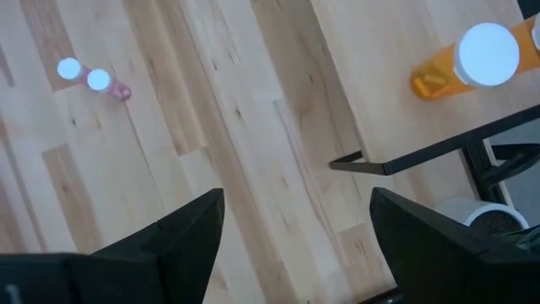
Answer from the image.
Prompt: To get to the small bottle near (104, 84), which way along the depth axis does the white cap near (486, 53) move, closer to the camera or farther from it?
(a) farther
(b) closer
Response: a

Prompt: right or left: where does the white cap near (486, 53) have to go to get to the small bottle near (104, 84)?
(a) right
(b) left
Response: b

